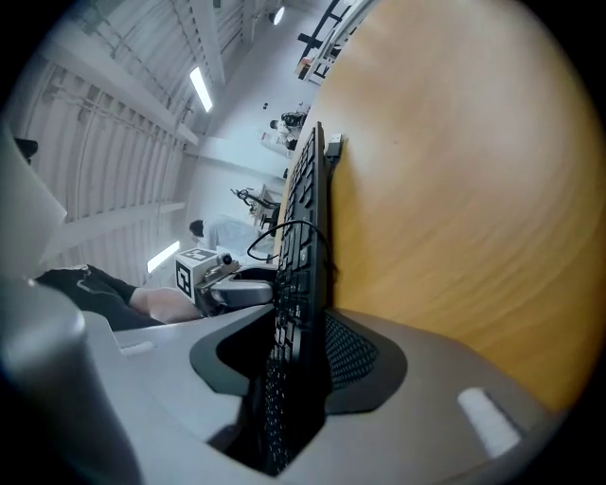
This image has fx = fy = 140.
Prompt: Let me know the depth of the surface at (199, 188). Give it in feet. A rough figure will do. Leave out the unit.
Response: 10

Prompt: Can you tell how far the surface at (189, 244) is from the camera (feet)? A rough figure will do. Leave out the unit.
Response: 11

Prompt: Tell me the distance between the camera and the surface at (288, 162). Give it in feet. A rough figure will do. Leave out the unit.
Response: 12

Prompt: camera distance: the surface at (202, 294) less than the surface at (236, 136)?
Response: yes

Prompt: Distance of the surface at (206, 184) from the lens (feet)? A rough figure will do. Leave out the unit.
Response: 11

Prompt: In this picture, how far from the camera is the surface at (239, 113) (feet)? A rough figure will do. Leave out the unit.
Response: 10

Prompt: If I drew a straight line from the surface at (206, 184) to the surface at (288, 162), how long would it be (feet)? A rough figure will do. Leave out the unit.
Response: 7

